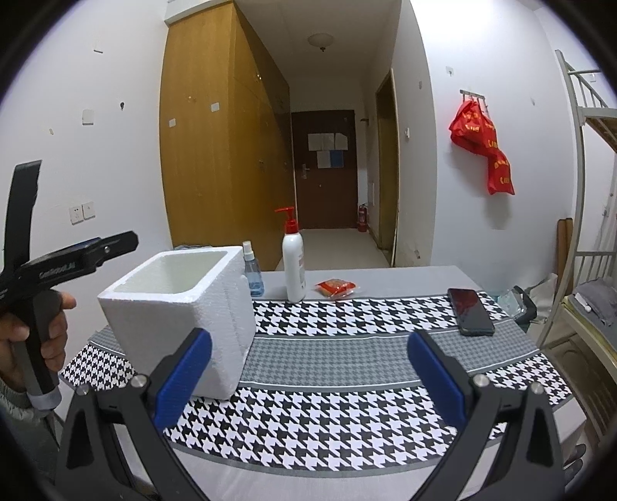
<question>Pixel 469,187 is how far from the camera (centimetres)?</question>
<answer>~117.2 cm</answer>
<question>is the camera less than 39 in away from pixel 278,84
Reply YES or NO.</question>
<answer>NO</answer>
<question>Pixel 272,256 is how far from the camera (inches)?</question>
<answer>~97.1 in</answer>
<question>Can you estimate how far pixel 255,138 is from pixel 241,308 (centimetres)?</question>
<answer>~188.3 cm</answer>
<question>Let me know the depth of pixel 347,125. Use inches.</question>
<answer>~133.0 in</answer>
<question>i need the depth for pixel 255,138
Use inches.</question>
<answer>~71.1 in</answer>
